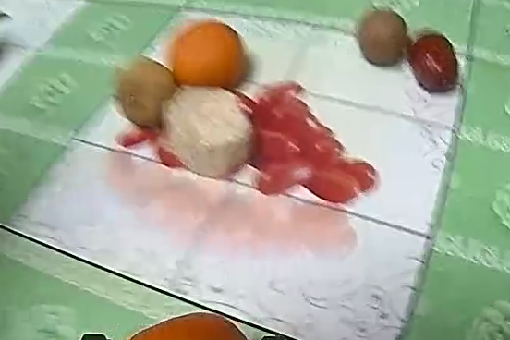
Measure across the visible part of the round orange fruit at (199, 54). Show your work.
Real size ≈ 2.9 cm
Opposite edges: (168, 54), (246, 54)
Size in the image = 246 − 168 = 78 px
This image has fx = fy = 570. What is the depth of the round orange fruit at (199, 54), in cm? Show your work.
Depth = focal length × real size ÷ size in the image = 570 × 2.9 ÷ 78 = 21.2 cm
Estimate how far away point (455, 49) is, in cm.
21.5
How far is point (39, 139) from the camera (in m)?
0.226
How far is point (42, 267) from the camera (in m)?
0.185
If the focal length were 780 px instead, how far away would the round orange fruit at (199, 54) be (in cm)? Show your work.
Depth = focal length × real size ÷ size in the image = 780 × 2.9 ÷ 78 = 29.0 cm
